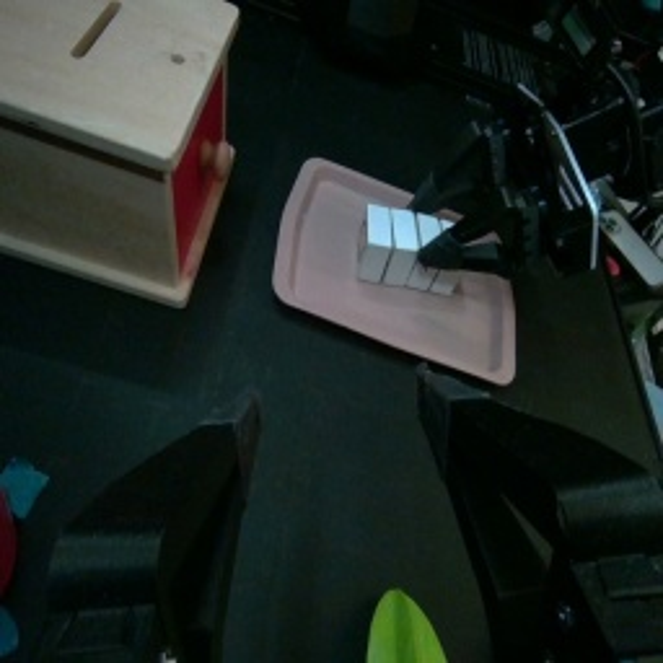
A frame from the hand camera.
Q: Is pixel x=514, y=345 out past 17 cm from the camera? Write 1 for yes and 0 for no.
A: 1
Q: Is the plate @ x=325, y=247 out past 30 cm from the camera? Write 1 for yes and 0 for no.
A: 1
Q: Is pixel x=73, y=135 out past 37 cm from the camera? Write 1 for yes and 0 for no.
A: 0
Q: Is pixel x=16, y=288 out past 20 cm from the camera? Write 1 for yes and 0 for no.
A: 1
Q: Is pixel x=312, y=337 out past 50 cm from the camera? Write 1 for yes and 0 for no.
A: 0
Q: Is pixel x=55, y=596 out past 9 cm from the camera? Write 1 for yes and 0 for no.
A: 0
